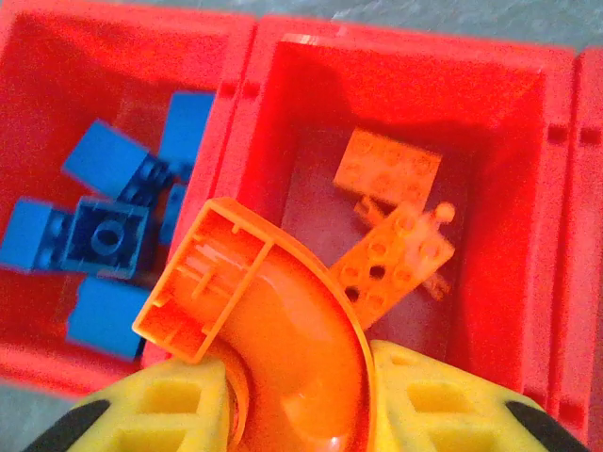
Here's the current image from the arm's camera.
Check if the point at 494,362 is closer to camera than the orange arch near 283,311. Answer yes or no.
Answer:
No
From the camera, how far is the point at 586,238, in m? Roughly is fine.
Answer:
Approximately 0.12 m
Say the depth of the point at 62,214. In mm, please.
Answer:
Approximately 178 mm
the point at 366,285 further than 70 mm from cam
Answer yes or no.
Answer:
Yes
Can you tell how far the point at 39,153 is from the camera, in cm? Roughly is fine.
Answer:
Approximately 18 cm
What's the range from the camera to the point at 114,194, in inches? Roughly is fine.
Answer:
Approximately 7 in
